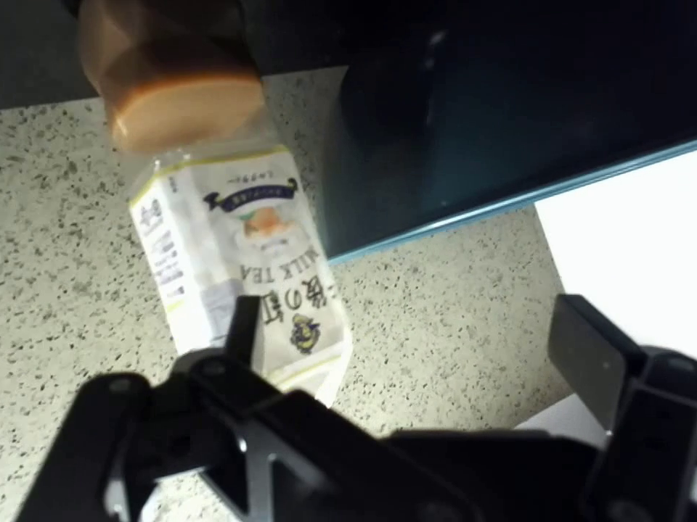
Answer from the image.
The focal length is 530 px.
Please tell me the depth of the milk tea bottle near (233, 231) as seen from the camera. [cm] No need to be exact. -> 20 cm.
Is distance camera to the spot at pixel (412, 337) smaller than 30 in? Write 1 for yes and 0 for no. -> 1
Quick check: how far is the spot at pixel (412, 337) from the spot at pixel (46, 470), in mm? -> Just about 369 mm.
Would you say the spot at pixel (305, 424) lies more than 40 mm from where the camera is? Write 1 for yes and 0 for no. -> 1
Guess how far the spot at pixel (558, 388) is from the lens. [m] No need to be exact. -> Roughly 0.49 m from the viewpoint.
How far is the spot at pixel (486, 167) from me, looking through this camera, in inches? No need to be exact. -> I'd estimate 7 in.
